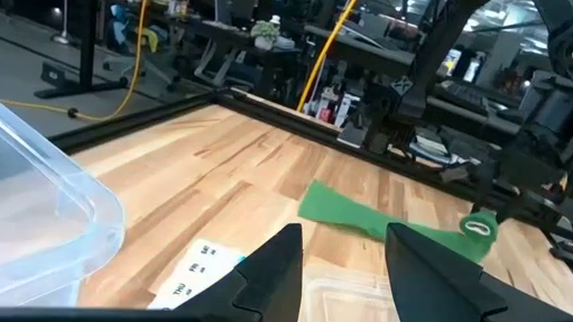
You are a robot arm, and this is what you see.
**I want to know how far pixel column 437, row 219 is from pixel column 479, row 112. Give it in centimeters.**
63.3 centimeters

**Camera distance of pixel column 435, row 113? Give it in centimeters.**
111.3 centimeters

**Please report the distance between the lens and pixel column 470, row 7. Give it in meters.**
0.593 meters

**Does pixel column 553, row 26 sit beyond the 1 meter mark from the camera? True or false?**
false

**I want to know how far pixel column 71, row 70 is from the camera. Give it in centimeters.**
336.3 centimeters

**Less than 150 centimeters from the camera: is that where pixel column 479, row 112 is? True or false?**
true

